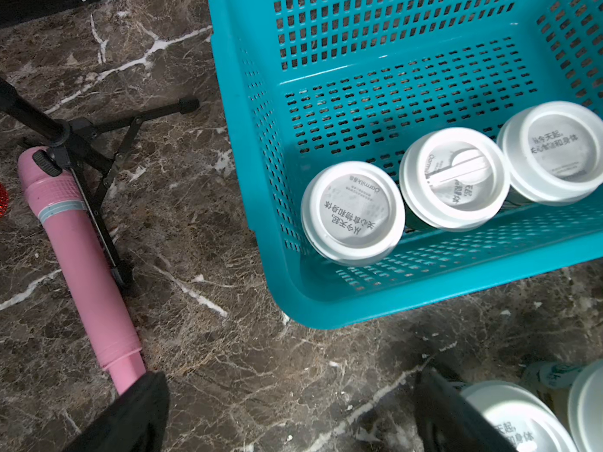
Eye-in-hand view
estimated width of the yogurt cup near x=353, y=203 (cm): 7
